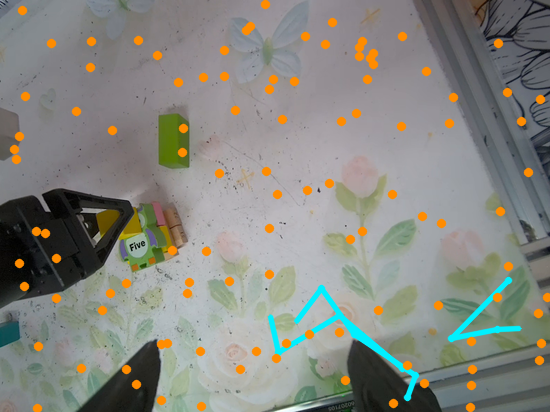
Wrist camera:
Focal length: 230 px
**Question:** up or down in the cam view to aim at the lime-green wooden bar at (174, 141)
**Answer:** up

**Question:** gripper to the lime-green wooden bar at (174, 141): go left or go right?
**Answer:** left

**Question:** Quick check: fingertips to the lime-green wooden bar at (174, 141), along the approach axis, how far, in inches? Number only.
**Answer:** 10.0

